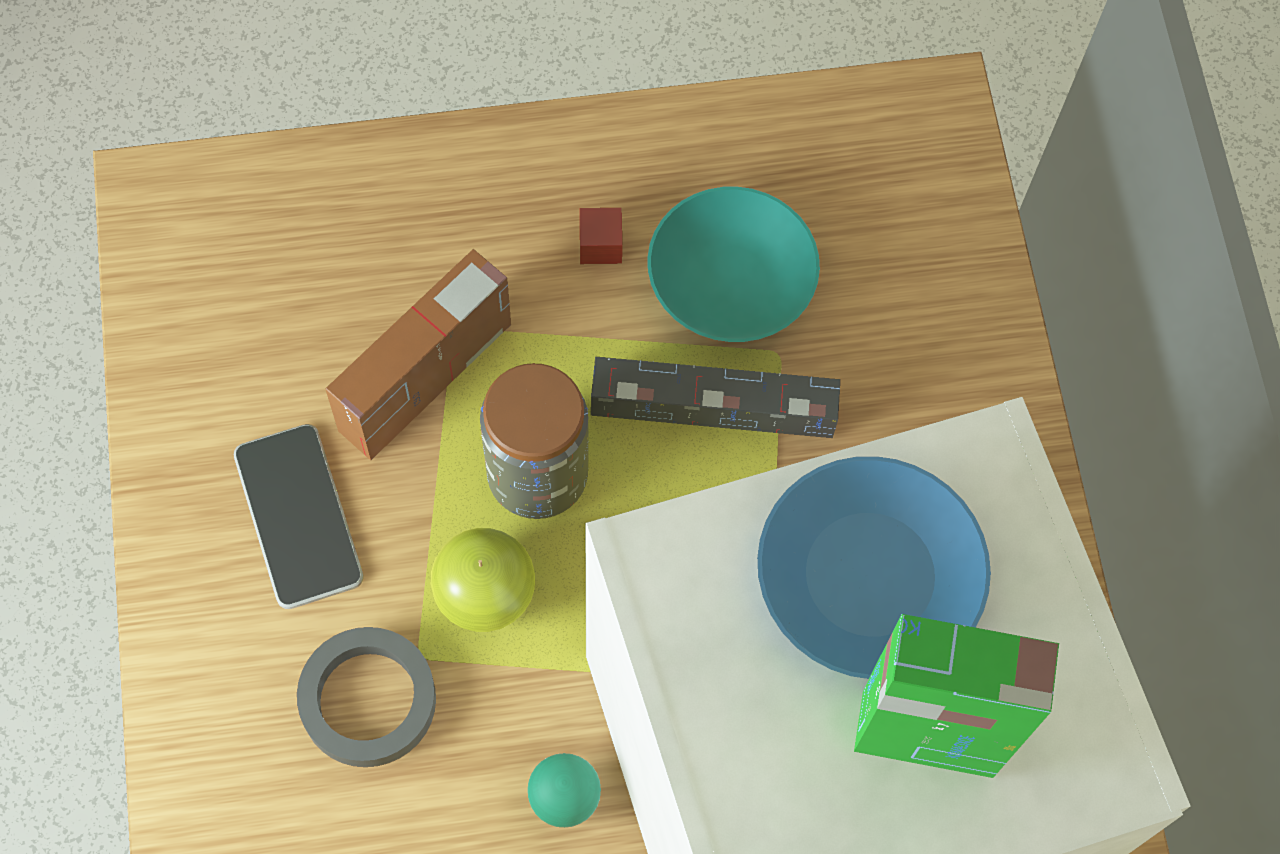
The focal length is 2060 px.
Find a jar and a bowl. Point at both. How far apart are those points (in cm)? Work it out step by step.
Jar: at (535, 440), depth ≈ 157.4 cm
Bowl: at (733, 264), depth ≈ 179.0 cm
Difference in the image plane ≈ 22.1 cm
Depth difference = 179.0 - 157.4 = 21.6 cm
Straight-line distance = sqrt(difference in the image plane^2 + depth difference^2) = sqrt(22.1^2 + 21.6^2) = 30.9 cm
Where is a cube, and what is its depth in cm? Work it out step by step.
Position in the image: (600, 235)
Edges: (600, 208), (601, 263)
Apparent size = sqrt((601 - 600)^2 + (263 - 208)^2) = 55 px
True size ≈ 4.7 cm
Depth = focal length * true size / apparent size = 2060 * 4.7 / 55 = 176.0 cm
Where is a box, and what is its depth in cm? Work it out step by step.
Position in the image: (715, 397)
Edges: (592, 385), (838, 409)
Apparent size = sqrt((838 - 592)^2 + (409 - 385)^2) = 247 px
True size ≈ 20.4 cm
Depth = focal length * true size / apparent size = 2060 * 20.4 / 247 = 170.1 cm
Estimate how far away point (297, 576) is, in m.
1.67
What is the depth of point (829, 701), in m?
1.31
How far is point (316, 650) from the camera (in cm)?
163.5
